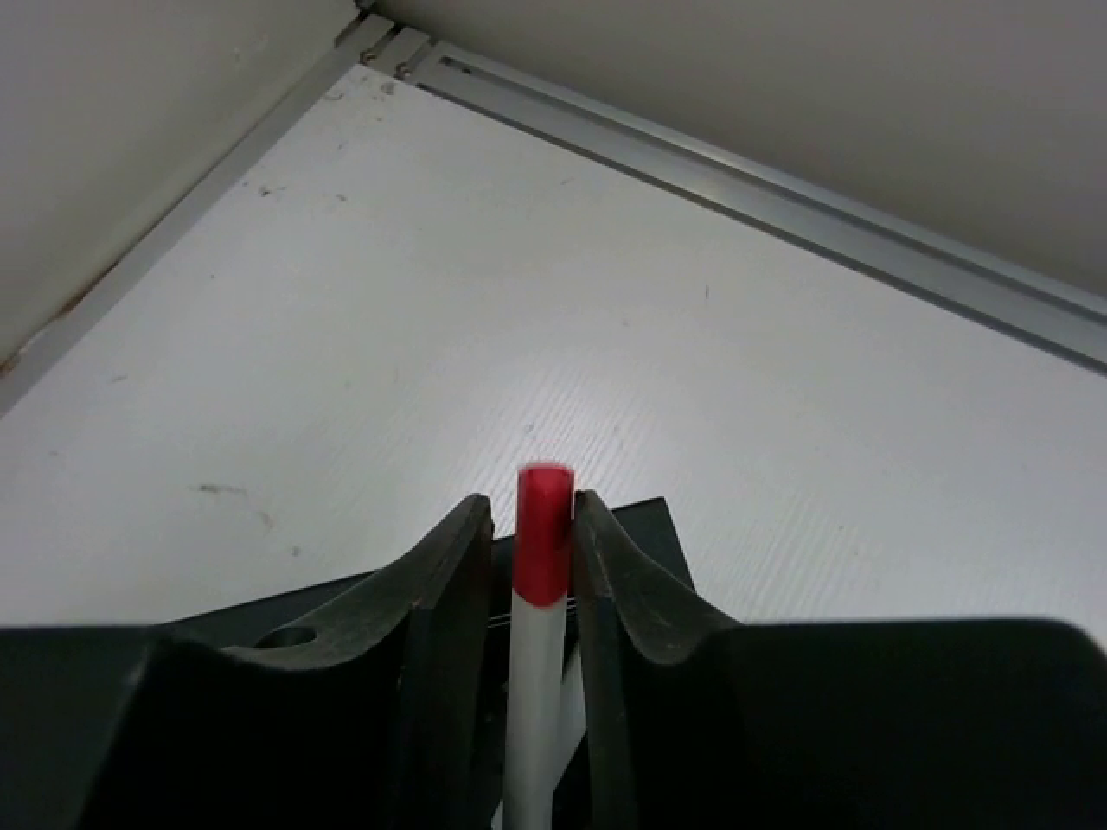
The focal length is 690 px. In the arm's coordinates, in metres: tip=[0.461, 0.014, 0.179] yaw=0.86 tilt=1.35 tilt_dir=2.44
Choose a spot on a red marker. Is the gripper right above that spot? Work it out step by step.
Red marker: pixel (543, 519)
Where the gripper would land: (532, 508)
Error right in the picture ≈ 0.003 m
Error up in the picture ≈ -0.005 m
Picture right, in the arm's axes = (cos(yaw), sin(yaw)) = (cos(0.86), sin(0.86)) = (0.652, 0.758)
Picture up, in the arm's axes = (-sin(yaw), cos(yaw)) = (-0.758, 0.652)
Move = error right × picture right + error up × picture up = 0.003 × (0.652, 0.758) + (-0.005) × (-0.758, 0.652) = (0.006, -0.001) m
New position = tip + move = (0.461, 0.014) + (0.006, -0.001) = (0.467, 0.013) m
Distance to move = √(0.006² + (-0.001)²) = 0.006 m
Lined up (within 0.02 m)? 0.006 < 0.02, so yes
